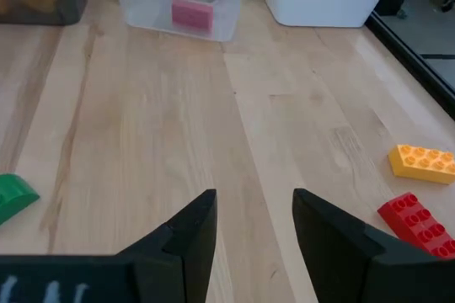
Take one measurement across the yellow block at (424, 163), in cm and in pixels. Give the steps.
Actual size ≈ 3.4 cm
Edges: (422, 179), (427, 149)
Size in pixels = √((427 − 422)² + (179 − 149)²) = 30 px
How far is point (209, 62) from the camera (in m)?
0.374
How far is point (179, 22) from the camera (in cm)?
39.5
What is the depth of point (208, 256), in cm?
8.6
